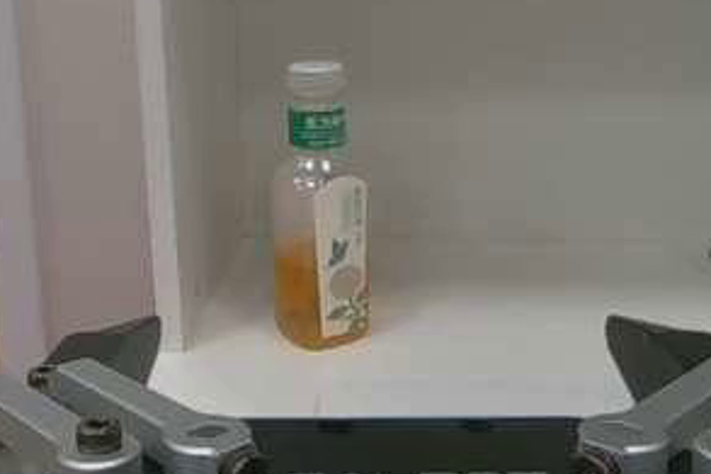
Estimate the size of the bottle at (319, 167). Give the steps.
True size ≈ 20.5 cm
Edge pixels: (319, 61), (319, 348)
Apparent size = 348 - 61 = 287 px
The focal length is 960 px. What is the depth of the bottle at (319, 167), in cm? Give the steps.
Depth = focal length * true size / apparent size = 960 * 20.5 / 287 = 68.6 cm
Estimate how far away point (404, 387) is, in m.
0.634
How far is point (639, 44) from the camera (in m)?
0.844
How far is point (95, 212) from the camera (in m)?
0.936
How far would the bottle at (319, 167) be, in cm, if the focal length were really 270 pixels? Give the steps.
Depth = focal length * true size / apparent size = 270 * 20.5 / 287 = 19.3 cm
